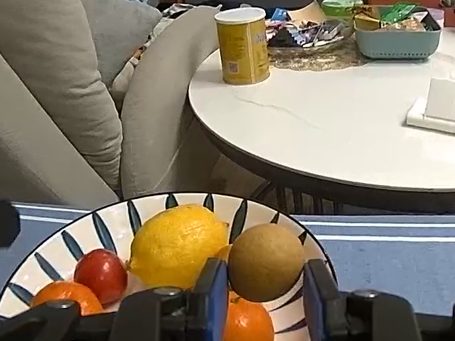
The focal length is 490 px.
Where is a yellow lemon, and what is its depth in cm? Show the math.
Position in the image: (176, 245)
Endpoints: (140, 282), (212, 211)
Size in pixels = √((212 − 140)² + (282 − 211)²) = 101 px
Physical size ≈ 5.6 cm
Depth = focal length × physical size ÷ size in pixels = 490 × 5.6 ÷ 101 = 27.2 cm
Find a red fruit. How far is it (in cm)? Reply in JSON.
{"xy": [101, 275], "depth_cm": 25.4}
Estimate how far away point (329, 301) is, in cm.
10.3
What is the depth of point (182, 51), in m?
0.844
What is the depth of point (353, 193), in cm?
57.1
